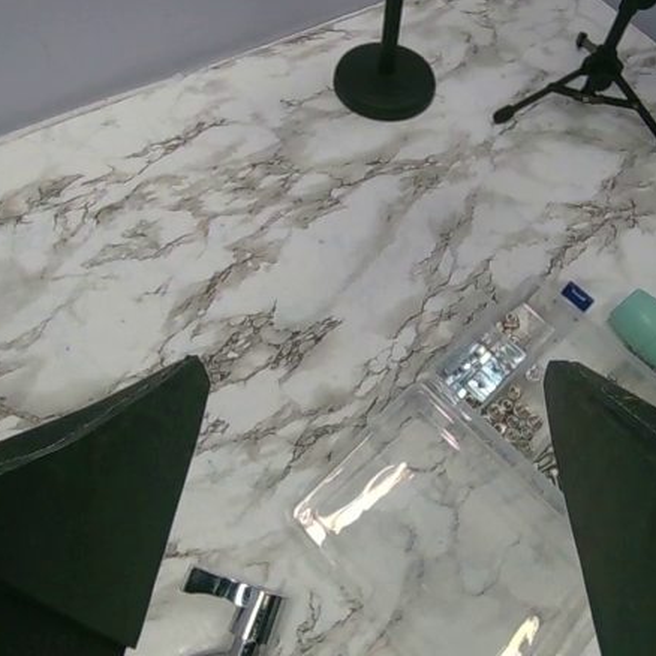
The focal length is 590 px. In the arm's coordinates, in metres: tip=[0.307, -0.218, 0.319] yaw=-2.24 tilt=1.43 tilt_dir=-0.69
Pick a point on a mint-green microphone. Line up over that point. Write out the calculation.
Mint-green microphone: at (650, 330)
Spot straight below the gripper: (343, 559)
Error right in the picture ≈ 0.243 m
Error up in the picture ≈ 0.172 m
Picture right, in the arm's axes = (cos(yaw), sin(yaw)) = (cos(-2.24), sin(-2.24)) = (-0.620, -0.784)
Picture up, in the arm's axes = (-sin(yaw), cos(yaw)) = (0.784, -0.620)
Move = error right × picture right + error up × picture up = 0.243 × (-0.620, -0.784) + 0.172 × (0.784, -0.620) = (-0.016, -0.297) m
New position = tip + move = (0.307, -0.218) + (-0.016, -0.297) = (0.291, -0.515) m
Distance to move = √((-0.016)² + (-0.297)²) = 0.297 m
Lined up before moving (within 0.02 m)? 0.297 ≥ 0.02, so no
